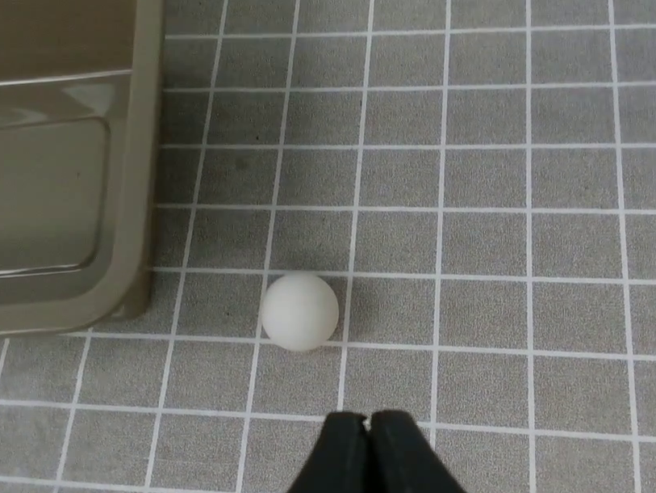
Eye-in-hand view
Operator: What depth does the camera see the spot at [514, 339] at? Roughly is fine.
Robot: Estimated at 0.39 m.
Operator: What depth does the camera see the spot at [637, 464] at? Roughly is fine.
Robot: Estimated at 0.35 m.
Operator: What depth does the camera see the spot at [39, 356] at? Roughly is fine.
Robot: Estimated at 0.42 m.
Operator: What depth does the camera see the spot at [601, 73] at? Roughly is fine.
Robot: Estimated at 0.44 m.
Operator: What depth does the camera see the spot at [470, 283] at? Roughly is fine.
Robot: Estimated at 0.40 m.
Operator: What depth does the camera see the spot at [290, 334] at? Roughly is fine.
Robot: Estimated at 0.37 m.
